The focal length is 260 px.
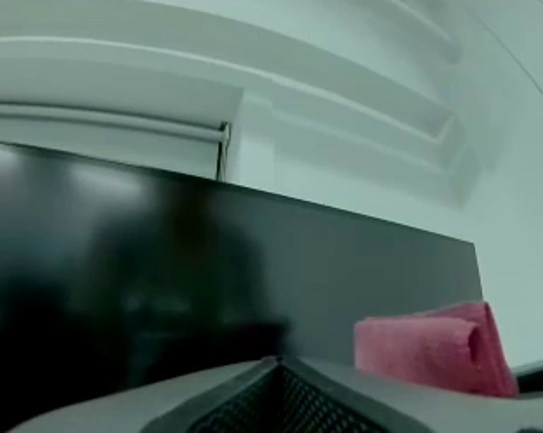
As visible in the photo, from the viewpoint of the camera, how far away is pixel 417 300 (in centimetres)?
25.6

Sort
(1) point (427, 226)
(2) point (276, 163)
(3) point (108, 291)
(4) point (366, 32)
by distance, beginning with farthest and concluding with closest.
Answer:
(4) point (366, 32), (1) point (427, 226), (2) point (276, 163), (3) point (108, 291)

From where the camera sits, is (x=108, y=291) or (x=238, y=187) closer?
(x=108, y=291)

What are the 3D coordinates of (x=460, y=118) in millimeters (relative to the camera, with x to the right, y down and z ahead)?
(904, -480, 1061)

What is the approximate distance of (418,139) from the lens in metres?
1.08

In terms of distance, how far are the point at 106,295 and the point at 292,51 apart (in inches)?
38.34

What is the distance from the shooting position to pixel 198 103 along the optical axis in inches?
32.08

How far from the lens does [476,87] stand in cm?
99.8

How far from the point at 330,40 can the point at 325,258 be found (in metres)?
1.00

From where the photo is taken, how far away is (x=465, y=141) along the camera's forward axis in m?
1.03

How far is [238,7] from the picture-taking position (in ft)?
2.60

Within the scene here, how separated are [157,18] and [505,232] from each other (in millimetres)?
1499

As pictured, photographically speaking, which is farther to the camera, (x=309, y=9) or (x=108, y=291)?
(x=309, y=9)

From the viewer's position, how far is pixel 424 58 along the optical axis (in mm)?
1135

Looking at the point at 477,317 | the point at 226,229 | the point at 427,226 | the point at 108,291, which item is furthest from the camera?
the point at 427,226

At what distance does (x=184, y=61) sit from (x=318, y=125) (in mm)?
483

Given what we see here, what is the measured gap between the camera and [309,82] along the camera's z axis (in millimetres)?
943

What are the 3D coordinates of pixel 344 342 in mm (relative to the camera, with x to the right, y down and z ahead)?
(60, 104, 198)

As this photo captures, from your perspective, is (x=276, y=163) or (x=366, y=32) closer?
(x=276, y=163)

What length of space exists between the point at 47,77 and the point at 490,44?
1.86 m

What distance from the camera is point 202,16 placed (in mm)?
736

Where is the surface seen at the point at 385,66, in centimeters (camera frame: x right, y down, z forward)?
(47.5, -63.2, 96.5)

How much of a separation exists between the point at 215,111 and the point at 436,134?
1.04 metres
